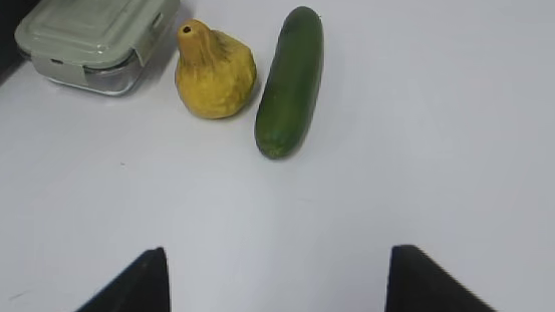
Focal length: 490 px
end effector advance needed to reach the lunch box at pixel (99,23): 33 cm.
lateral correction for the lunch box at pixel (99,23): Left.
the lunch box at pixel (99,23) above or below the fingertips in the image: Above.
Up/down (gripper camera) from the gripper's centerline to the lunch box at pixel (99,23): Up.
